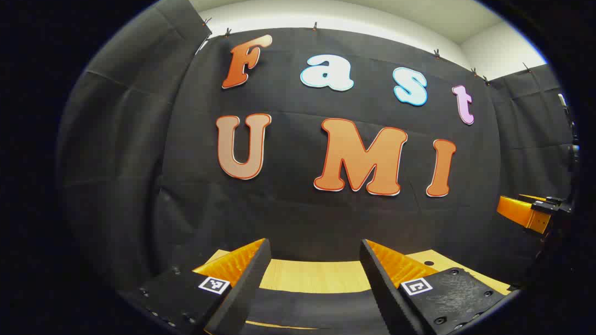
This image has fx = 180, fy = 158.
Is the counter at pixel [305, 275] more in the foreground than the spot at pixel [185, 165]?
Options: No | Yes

Yes

